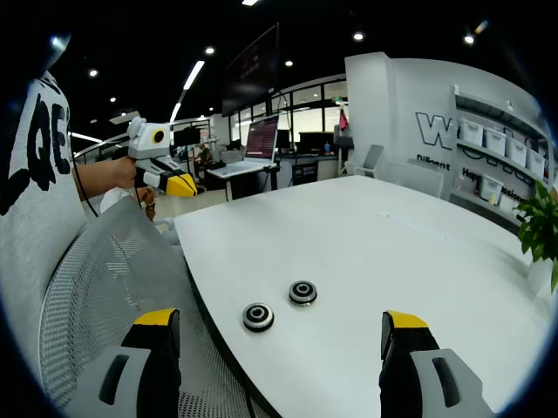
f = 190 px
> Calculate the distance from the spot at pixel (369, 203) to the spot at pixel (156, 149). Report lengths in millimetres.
701 millimetres.
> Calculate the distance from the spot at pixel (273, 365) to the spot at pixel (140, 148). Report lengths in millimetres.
364 millimetres.
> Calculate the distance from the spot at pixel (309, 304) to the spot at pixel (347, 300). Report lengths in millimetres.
63 millimetres.
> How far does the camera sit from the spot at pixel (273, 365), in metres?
0.172 metres.
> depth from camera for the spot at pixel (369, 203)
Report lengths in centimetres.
66.5 centimetres.
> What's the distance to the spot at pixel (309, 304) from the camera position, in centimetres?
25.9 centimetres.
